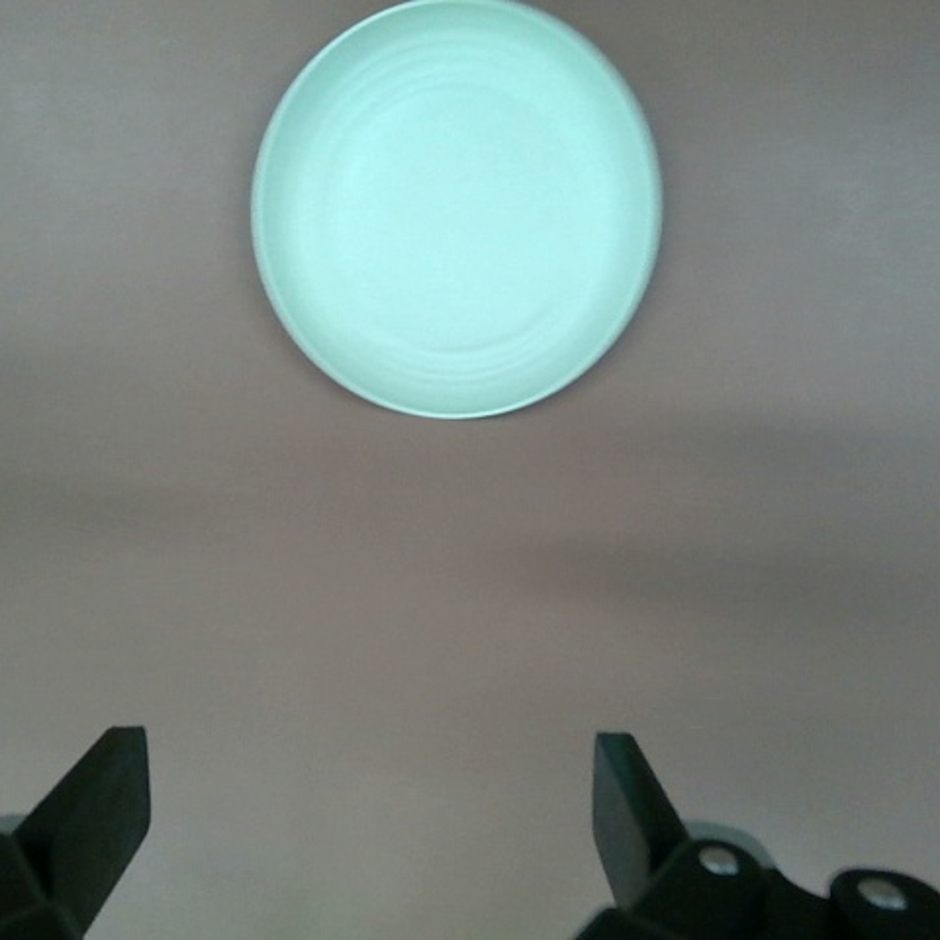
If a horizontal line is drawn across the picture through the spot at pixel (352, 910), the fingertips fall above it.
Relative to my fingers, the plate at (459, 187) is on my right.
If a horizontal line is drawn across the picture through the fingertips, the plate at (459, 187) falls above it.
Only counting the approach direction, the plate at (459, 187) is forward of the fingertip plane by 29.7cm.
